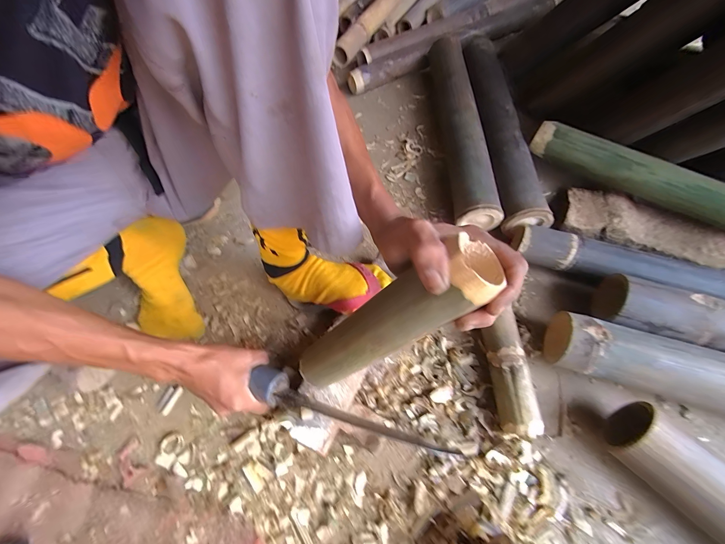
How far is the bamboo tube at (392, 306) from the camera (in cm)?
28.4
